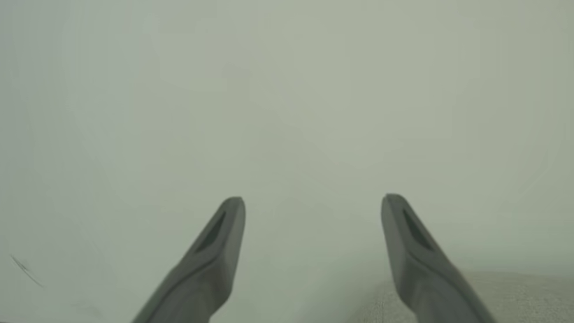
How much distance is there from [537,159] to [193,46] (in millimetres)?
367

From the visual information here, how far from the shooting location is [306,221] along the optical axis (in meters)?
0.413

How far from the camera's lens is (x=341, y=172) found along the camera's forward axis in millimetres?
383

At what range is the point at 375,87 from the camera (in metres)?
0.346

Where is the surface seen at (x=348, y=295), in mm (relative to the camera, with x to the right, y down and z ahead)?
(83, 180, 450)

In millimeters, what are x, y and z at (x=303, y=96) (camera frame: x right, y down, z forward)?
(17, -64, 357)

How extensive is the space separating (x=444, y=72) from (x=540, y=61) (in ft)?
0.281

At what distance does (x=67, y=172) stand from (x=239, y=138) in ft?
0.722

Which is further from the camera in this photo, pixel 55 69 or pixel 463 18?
pixel 55 69

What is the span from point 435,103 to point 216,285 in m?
0.322

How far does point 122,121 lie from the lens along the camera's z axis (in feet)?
1.279

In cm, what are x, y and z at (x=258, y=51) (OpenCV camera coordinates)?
(-2.7, -10.4, 34.6)

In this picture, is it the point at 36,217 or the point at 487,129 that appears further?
the point at 36,217

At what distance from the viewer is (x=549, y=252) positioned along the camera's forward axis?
392 mm

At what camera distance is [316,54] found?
341 mm

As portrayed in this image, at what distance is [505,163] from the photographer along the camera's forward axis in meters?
0.359

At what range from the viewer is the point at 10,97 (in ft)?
1.289

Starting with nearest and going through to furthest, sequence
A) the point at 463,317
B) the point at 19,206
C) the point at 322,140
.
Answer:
1. the point at 463,317
2. the point at 322,140
3. the point at 19,206

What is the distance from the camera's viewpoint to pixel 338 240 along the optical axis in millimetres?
419

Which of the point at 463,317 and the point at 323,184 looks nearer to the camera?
the point at 463,317

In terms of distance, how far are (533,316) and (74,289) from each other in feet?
1.848

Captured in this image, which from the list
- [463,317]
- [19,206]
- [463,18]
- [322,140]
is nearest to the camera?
[463,317]

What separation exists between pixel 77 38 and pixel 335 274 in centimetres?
39.1
